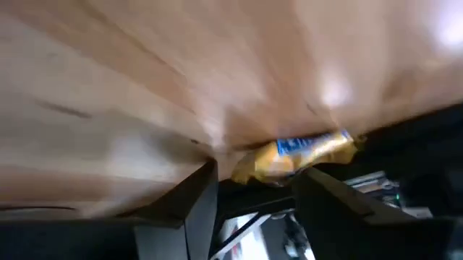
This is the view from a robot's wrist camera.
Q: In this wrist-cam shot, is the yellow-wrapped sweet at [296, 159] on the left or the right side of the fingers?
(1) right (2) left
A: 1
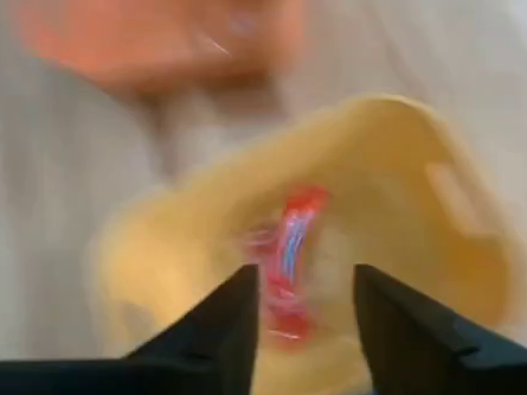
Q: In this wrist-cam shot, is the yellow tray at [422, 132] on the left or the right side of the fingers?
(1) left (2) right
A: 2
